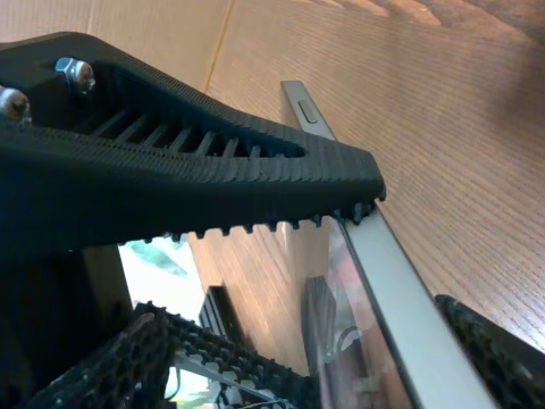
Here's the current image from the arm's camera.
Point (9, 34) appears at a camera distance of 59.9 cm.
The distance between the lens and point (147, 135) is 7.5 cm.
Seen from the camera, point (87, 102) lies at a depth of 7.5 cm.
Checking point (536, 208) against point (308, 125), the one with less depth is point (308, 125).
